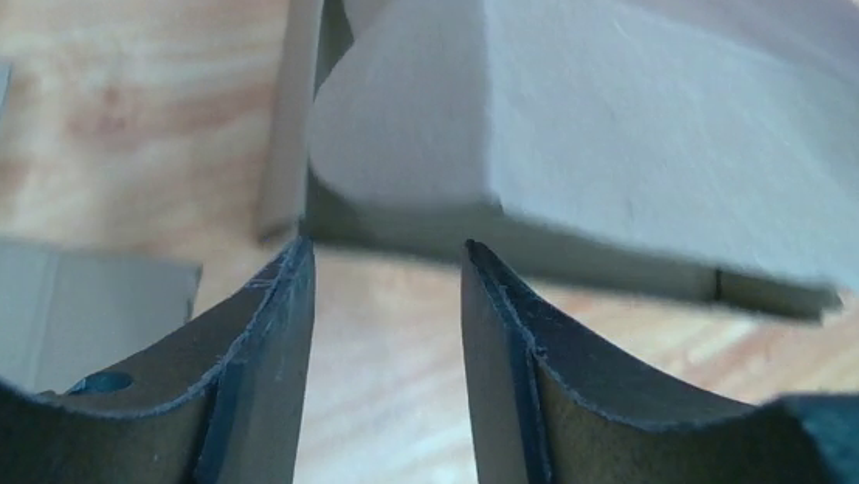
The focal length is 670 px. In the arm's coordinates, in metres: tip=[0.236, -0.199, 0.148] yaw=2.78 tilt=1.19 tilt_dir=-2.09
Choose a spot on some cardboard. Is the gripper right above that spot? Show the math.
Cardboard: at (588, 90)
Spot straight below the gripper: (387, 252)
Gap right in the image ≈ 0.026 m
Gap up in the image ≈ 0.028 m
Image right, in the arm's axes = (cos(yaw), sin(yaw)) = (cos(2.78), sin(2.78)) = (-0.935, 0.354)
Image up, in the arm's axes = (-sin(yaw), cos(yaw)) = (-0.354, -0.935)
Move = gap right · image right + gap up · image up = 0.026 · (-0.935, 0.354) + 0.028 · (-0.354, -0.935) = (-0.034, -0.017) m
New position = tip + move = (0.236, -0.199) + (-0.034, -0.017) = (0.202, -0.216) m
Distance to move = √((-0.034)² + (-0.017)²) = 0.038 m
Lined up (within 0.02 m)? 0.038 ≥ 0.02, so no
